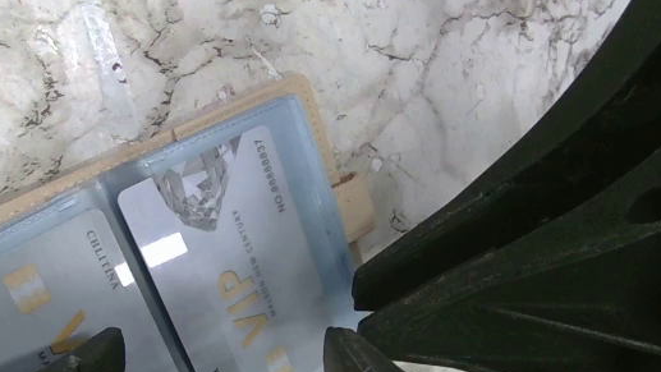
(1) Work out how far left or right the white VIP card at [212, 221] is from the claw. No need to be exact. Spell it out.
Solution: left by four millimetres
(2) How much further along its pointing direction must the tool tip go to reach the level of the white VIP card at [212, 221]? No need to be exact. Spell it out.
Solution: forty millimetres
